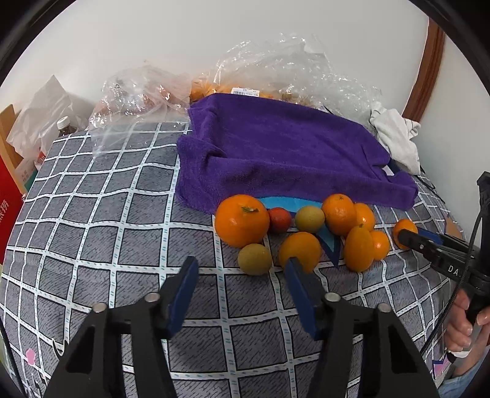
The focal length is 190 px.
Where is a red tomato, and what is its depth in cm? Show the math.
Position in the image: (279, 216)
Endpoints: (278, 207), (282, 232)
Apparent size = sqrt((282 - 278)^2 + (232 - 207)^2) = 25 px
Actual size ≈ 2.1 cm
Distance = focal length * actual size / apparent size = 190 * 2.1 / 25 = 16.0 cm
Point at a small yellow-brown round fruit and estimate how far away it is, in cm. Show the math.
Position in the image: (254, 257)
Endpoints: (237, 259), (272, 259)
Apparent size = 272 - 237 = 35 px
Actual size ≈ 2.4 cm
Distance = focal length * actual size / apparent size = 190 * 2.4 / 35 = 13.0 cm
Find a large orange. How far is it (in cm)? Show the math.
Position in the image: (242, 217)
Endpoints: (215, 228), (267, 212)
Apparent size = sqrt((267 - 215)^2 + (228 - 212)^2) = 54 px
Actual size ≈ 4.0 cm
Distance = focal length * actual size / apparent size = 190 * 4.0 / 54 = 14.1 cm
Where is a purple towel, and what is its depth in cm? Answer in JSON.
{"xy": [250, 145], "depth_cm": 23.6}
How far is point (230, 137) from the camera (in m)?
0.239
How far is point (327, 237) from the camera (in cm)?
16.9
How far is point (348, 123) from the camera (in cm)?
32.1
